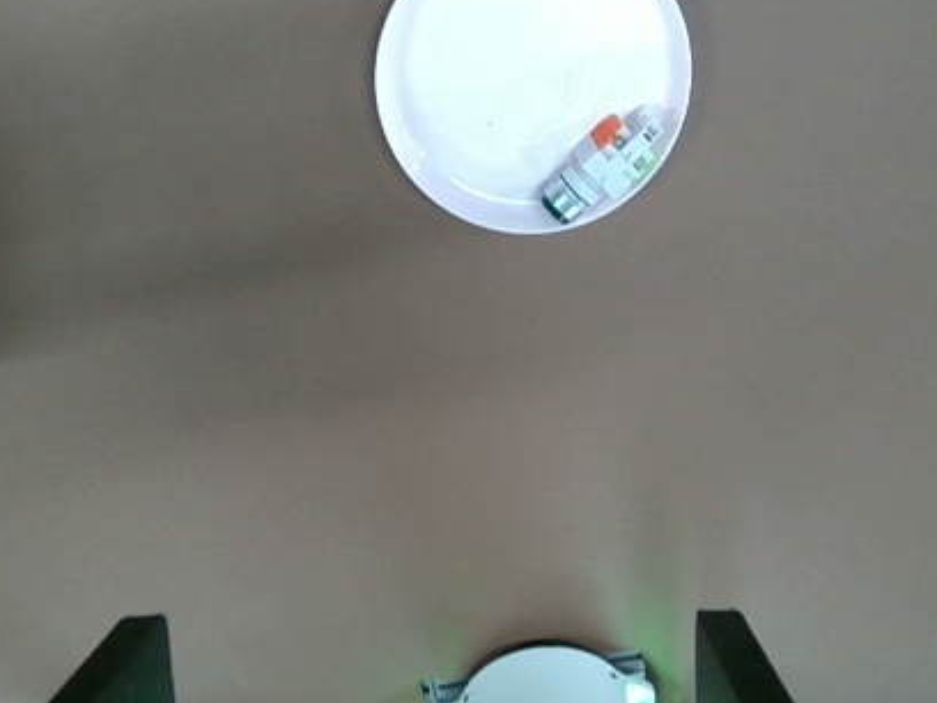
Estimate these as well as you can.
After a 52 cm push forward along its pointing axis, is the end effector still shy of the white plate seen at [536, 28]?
No.
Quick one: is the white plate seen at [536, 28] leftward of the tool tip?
No.
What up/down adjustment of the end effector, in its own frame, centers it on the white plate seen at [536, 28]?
Up 17.7 cm.
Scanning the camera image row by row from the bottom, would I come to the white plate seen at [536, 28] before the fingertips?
No.
